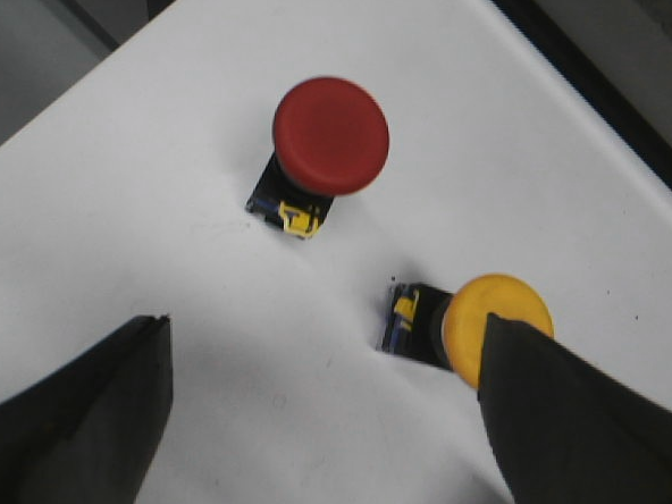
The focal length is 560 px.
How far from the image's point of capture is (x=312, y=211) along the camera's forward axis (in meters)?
0.21

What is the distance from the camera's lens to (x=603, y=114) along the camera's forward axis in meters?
0.29

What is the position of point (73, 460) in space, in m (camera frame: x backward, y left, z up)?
(-0.075, 0.035, -0.027)

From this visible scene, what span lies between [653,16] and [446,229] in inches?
4.91

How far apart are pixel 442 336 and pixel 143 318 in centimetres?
11.4

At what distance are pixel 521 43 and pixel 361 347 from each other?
17.7cm

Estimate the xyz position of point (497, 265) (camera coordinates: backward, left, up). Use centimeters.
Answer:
(-26.9, -7.7, -0.6)

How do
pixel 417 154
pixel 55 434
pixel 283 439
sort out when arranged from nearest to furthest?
pixel 55 434 < pixel 283 439 < pixel 417 154

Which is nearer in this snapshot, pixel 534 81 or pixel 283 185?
pixel 283 185

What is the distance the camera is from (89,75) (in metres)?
0.23

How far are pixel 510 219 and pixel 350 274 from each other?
0.09 m

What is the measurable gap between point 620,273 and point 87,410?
273 millimetres

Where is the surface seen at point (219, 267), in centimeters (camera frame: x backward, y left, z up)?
(-23.5, 4.9, -0.6)

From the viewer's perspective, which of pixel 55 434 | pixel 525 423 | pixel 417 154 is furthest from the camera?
pixel 417 154

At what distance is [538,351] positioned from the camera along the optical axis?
10.0 cm

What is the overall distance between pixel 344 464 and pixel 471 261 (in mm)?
107

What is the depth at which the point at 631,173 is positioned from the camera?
0.30 metres

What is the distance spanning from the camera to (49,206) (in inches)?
8.68

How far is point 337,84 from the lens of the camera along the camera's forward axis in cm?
17.7

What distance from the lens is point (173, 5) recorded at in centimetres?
24.3

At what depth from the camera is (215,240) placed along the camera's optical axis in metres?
0.23

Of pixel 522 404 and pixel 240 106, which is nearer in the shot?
pixel 522 404

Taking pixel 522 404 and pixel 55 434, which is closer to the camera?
pixel 55 434
